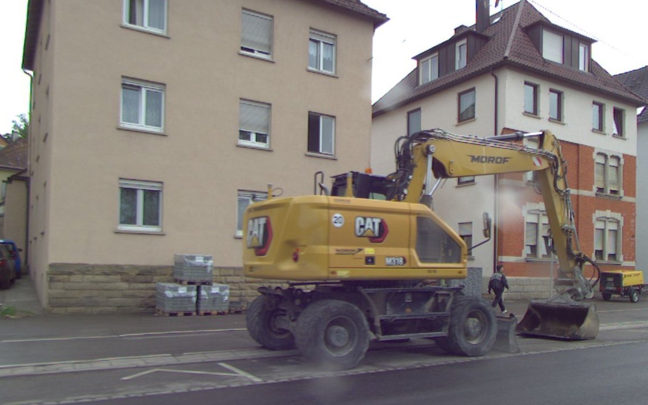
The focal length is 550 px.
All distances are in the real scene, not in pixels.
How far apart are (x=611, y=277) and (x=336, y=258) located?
20709 mm

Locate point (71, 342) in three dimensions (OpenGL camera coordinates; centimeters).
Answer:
(-444, -237, -955)

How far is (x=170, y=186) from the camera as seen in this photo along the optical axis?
1613cm

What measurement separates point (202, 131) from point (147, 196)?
250cm

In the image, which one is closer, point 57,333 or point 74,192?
point 57,333

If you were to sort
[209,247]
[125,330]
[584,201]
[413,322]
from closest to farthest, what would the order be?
[413,322] → [125,330] → [209,247] → [584,201]

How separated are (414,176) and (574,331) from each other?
492 centimetres

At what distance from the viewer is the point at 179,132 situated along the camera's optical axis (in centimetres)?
1643

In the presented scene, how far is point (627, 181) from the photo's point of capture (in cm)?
2821

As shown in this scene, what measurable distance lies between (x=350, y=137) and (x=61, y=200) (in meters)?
9.54

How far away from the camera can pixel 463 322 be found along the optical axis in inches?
363

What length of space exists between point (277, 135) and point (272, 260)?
10354 mm

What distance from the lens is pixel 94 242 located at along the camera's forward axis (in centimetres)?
1494

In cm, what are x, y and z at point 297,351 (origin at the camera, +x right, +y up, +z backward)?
(-45, -247, -924)

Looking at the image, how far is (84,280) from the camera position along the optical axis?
14.6m

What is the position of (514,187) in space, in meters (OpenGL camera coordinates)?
(8.31, 0.62, -23.80)

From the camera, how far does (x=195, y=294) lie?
14.8 m

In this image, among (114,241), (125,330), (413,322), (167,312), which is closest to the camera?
(413,322)

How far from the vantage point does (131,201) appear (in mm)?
15842

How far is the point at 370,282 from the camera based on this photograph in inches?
364

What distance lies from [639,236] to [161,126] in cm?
2962

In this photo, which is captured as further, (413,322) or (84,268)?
(84,268)
